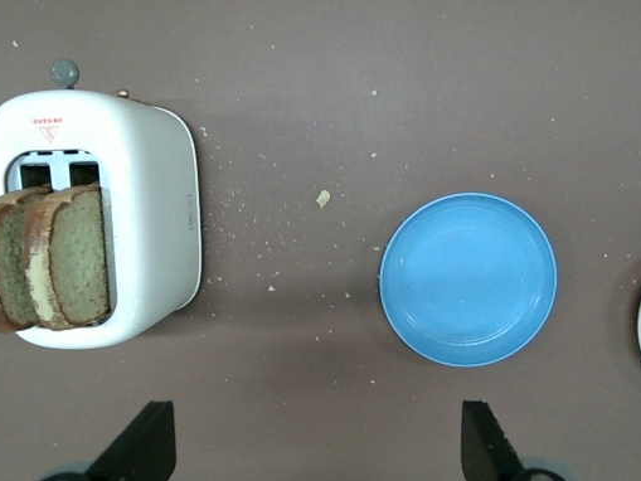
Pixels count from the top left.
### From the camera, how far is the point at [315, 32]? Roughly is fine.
about 54 cm

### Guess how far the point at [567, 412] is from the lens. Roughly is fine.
about 57 cm

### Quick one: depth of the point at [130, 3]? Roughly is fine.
about 55 cm

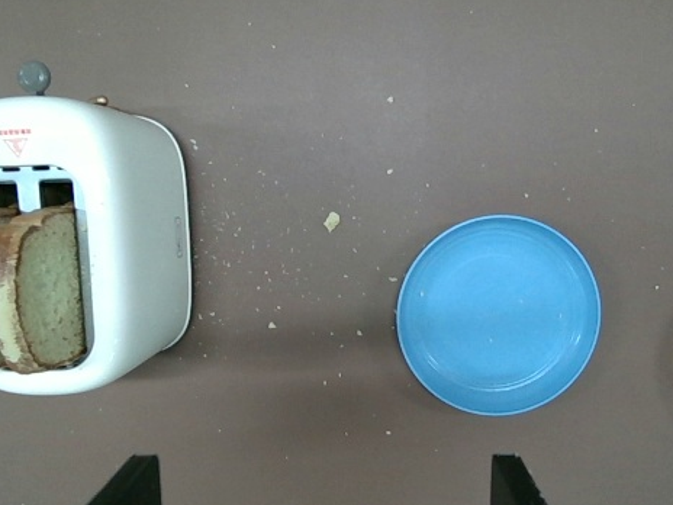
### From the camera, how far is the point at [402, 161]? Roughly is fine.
about 55 cm

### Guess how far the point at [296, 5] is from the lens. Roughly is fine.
about 54 cm

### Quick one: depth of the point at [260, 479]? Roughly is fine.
about 59 cm

